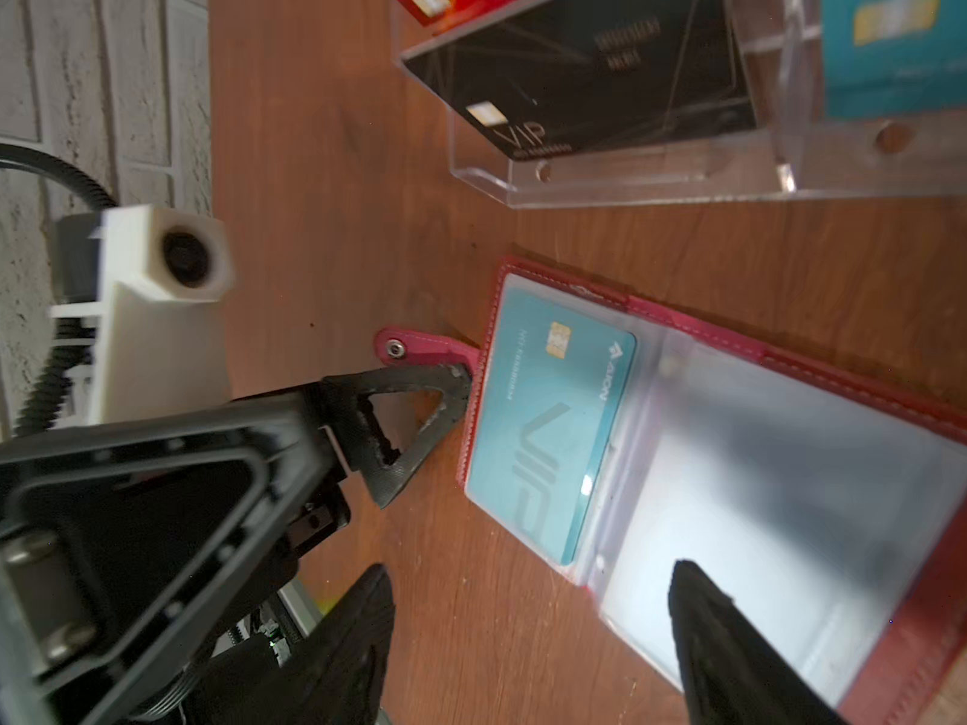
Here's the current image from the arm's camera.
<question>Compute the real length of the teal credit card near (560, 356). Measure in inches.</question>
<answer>It's 3 inches long.</answer>
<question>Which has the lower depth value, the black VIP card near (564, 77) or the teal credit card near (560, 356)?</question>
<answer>The black VIP card is closer to the camera.</answer>
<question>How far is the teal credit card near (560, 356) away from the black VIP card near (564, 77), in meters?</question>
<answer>Roughly 0.08 meters.</answer>
